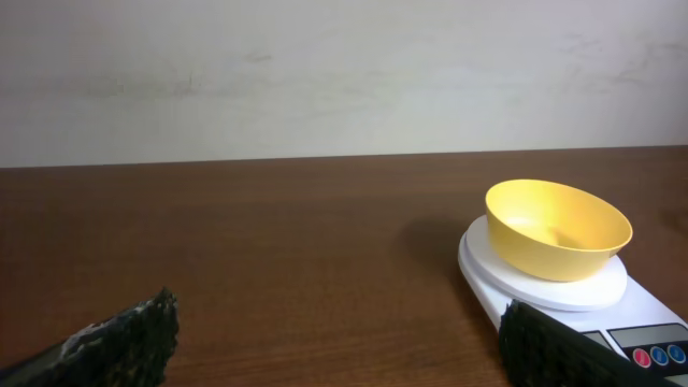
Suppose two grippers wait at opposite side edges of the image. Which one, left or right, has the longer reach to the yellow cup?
left

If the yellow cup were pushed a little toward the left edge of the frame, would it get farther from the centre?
no

